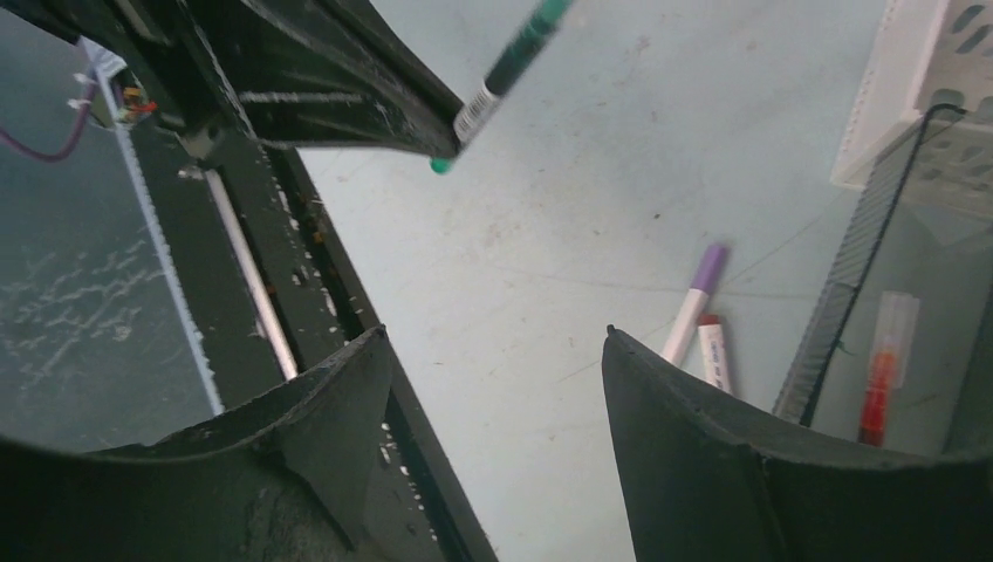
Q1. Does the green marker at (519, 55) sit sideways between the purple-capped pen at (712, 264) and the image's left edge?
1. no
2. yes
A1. 2.

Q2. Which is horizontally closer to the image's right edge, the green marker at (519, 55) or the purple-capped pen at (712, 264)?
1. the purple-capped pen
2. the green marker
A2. 1.

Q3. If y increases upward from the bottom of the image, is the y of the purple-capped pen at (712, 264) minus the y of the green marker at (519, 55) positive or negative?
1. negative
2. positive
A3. 1.

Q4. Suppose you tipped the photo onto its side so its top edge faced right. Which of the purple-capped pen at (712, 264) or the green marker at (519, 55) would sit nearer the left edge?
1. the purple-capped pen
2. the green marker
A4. 1.

